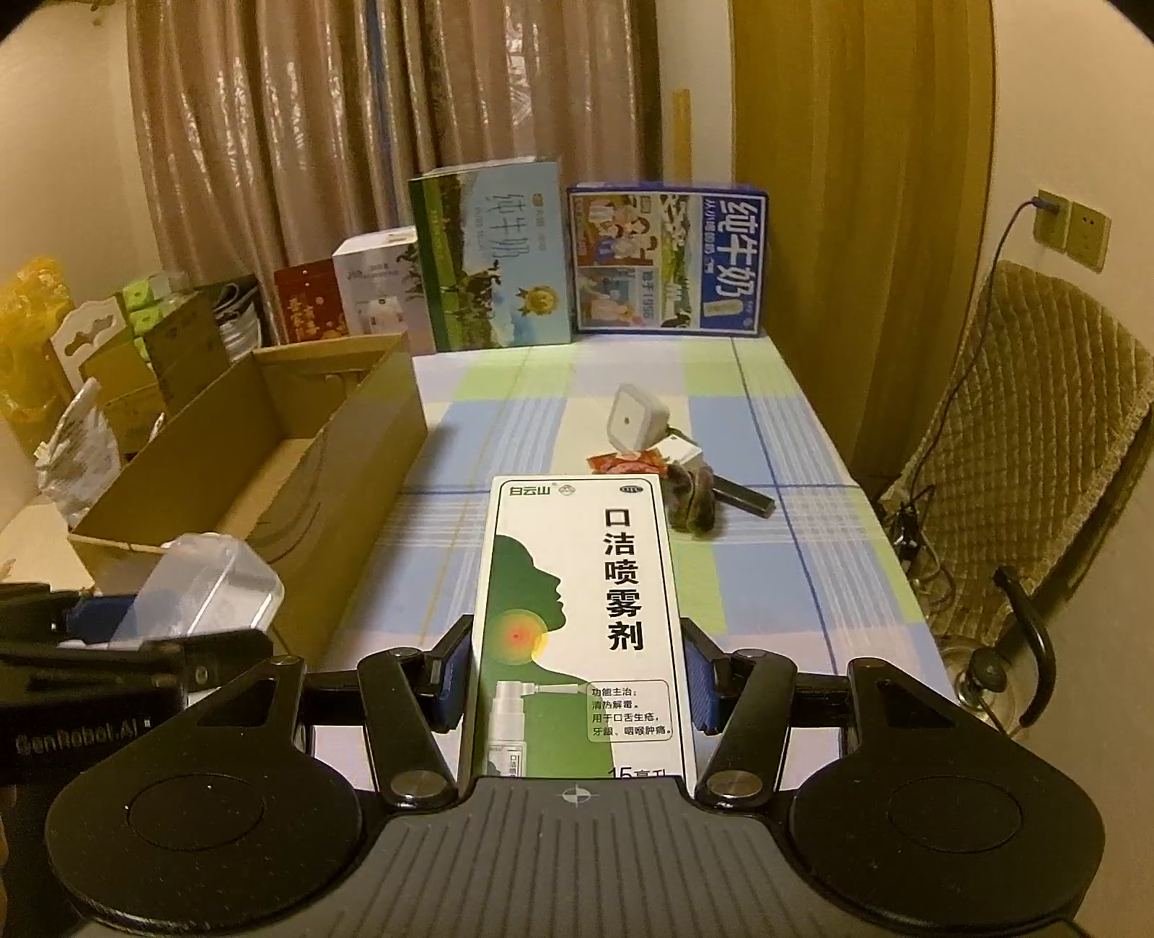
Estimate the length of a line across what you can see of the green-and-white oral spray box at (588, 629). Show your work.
True size ≈ 5.0 cm
Edges: (472, 629), (680, 629)
Size in pixels = 680 - 472 = 208 px
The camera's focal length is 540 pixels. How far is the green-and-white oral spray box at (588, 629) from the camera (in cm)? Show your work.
Distance = focal length × true size / size in pixels = 540 × 5.0 / 208 = 13.0 cm
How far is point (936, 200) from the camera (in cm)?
68.8
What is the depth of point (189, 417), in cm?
45.1
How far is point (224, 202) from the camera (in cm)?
139.3
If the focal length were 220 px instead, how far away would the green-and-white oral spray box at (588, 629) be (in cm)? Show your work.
Distance = focal length × true size / size in pixels = 220 × 5.0 / 208 = 5.3 cm
